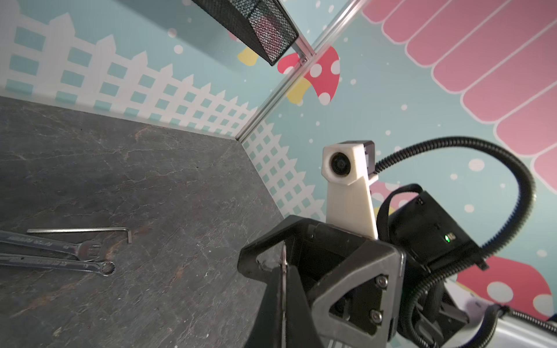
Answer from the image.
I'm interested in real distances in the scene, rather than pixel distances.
the point at (280, 152)–the point at (356, 174) distance: 653 millimeters
distance camera to the point at (280, 152): 804 millimeters
depth reading for the point at (356, 114): 656 millimeters
viewer distance to the point at (201, 43): 492 millimeters
